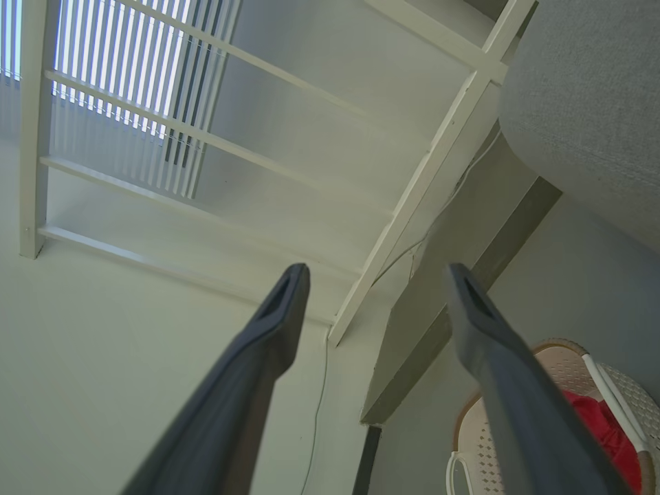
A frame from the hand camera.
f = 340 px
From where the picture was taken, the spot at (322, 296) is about 105.8 centimeters away.
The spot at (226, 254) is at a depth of 104.0 centimeters.
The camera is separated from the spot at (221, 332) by 99.4 centimeters.
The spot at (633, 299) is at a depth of 44.0 centimeters.
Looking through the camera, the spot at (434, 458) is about 75.3 centimeters away.
